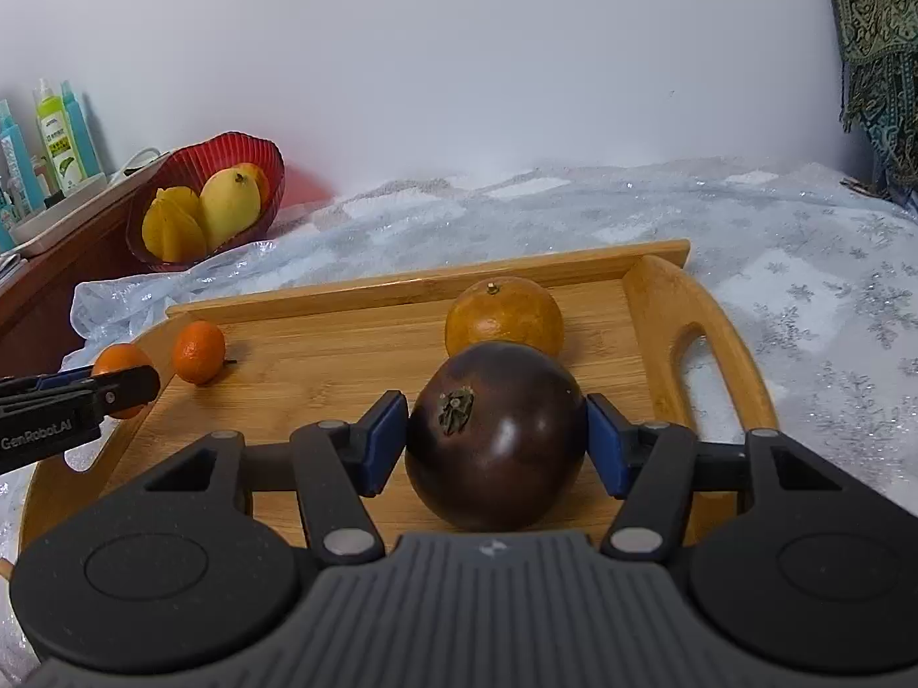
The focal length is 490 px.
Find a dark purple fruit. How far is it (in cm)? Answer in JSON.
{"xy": [498, 425], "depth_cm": 11.6}
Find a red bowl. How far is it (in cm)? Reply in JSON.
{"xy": [190, 166], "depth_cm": 56.3}
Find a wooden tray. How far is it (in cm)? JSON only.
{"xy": [315, 354], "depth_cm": 27.7}
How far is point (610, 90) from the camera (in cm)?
54.2
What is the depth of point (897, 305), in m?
0.229
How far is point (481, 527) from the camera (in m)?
0.120
